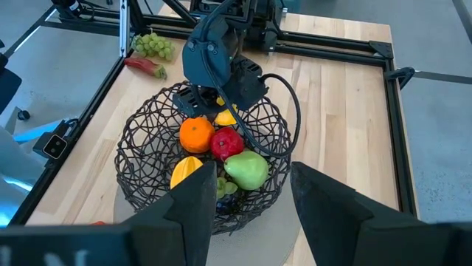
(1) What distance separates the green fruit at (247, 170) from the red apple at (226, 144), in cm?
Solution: about 7.4 centimetres
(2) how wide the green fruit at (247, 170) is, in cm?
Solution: about 7.5 centimetres
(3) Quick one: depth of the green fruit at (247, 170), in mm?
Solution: about 429 millimetres
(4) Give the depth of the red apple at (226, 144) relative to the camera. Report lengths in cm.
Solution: about 47.5 centimetres
